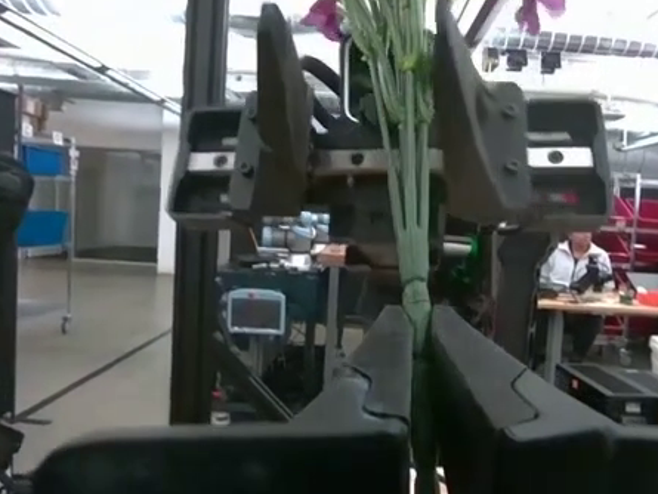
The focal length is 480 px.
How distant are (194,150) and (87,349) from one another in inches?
162.47

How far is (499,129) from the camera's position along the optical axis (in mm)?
170

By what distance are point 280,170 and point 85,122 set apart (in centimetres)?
530.3

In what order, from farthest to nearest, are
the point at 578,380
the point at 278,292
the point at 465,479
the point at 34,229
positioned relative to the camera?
1. the point at 34,229
2. the point at 278,292
3. the point at 578,380
4. the point at 465,479

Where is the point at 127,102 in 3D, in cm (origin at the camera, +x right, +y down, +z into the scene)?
(-193.9, -140.6, 484.3)

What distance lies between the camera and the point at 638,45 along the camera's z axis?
375.9 centimetres

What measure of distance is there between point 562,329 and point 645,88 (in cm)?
281.9

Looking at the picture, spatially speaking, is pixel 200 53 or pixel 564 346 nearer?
pixel 200 53

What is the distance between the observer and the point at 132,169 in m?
4.914

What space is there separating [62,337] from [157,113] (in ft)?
7.403

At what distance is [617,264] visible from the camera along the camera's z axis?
3673mm

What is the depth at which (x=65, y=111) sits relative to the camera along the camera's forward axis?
4.788 meters

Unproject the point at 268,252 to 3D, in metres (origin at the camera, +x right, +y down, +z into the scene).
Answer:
(-0.334, 0.029, 2.764)

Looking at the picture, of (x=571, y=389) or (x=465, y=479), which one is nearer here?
(x=465, y=479)

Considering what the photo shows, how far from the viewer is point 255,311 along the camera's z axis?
8.425 ft

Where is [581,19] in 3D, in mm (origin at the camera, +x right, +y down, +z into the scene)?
(2032, -1828, 3617)

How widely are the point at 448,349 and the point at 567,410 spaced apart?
0.081 ft

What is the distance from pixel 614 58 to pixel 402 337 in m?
4.849

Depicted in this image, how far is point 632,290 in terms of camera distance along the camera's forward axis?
2969mm

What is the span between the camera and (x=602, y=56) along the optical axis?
3.905 meters

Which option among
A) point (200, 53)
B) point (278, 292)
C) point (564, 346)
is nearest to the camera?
point (200, 53)

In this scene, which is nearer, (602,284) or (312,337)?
(312,337)

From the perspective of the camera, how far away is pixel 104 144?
4.852 m
